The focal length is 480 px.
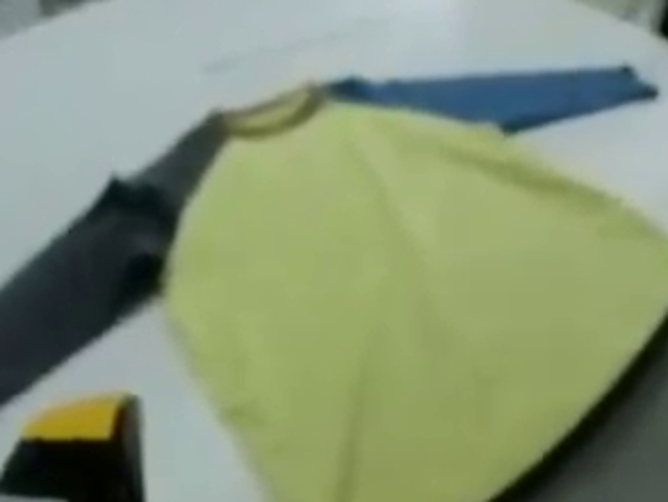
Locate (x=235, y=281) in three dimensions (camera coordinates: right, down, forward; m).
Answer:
(-0.071, 0.023, 0.346)

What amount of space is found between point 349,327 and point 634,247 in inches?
9.43

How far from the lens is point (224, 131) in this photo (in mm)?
484

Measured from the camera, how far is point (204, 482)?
248 millimetres

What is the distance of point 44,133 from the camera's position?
20.70 inches

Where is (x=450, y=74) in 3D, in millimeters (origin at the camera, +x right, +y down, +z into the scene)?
(142, -220, 565)

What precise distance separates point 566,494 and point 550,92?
1.517ft

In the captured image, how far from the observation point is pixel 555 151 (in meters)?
0.442

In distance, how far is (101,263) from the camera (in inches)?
14.29

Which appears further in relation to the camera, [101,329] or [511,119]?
[511,119]

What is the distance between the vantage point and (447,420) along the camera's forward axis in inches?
10.38

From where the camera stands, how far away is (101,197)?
0.414m

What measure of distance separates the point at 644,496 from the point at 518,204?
0.258 meters

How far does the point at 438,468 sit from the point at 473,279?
143 millimetres

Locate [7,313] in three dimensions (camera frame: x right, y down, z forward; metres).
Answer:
(-0.269, 0.058, 0.330)

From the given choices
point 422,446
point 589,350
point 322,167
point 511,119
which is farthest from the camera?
point 511,119

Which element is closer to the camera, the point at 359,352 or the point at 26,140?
the point at 359,352

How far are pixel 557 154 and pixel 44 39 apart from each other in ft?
3.123

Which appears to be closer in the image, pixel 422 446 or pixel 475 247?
pixel 422 446

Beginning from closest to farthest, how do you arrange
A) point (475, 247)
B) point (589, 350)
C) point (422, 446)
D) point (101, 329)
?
point (422, 446) → point (589, 350) → point (101, 329) → point (475, 247)

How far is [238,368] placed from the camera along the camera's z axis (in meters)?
0.298

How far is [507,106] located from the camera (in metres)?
0.497

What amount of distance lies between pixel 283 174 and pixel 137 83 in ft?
1.053
